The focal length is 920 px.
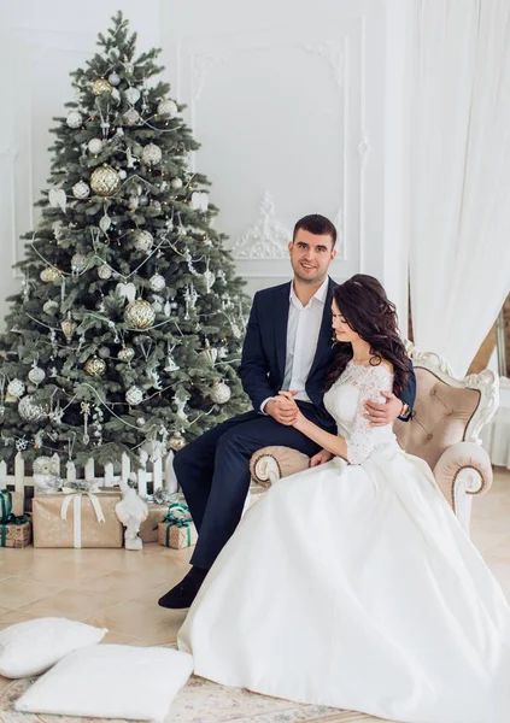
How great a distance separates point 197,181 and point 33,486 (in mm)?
1992

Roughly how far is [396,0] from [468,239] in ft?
5.19

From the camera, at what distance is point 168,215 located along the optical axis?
5230 mm

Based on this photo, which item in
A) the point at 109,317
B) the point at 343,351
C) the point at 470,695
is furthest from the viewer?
the point at 109,317

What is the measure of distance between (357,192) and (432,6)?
1253 millimetres

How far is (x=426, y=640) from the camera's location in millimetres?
3025

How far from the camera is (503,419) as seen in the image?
21.2ft

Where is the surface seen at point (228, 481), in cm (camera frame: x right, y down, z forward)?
(-11, 48, 372)

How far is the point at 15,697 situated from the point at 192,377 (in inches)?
96.0

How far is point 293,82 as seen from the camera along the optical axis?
238 inches

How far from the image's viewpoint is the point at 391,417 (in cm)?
349

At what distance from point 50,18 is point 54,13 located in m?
0.05

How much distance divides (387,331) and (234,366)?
1.97m

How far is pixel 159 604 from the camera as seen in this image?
12.7 ft

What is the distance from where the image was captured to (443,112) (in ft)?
19.0

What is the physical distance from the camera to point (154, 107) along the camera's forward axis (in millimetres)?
5238

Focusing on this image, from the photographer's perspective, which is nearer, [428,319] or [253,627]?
[253,627]

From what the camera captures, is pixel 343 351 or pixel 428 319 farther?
pixel 428 319

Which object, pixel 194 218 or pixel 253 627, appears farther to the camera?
pixel 194 218

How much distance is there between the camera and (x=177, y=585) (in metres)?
3.88

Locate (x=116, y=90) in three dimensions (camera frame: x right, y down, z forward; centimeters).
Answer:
(-77, -150, 510)

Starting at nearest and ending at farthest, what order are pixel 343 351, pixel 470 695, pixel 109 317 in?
pixel 470 695 → pixel 343 351 → pixel 109 317

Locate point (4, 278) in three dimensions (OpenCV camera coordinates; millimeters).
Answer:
(-1694, -558, 6223)
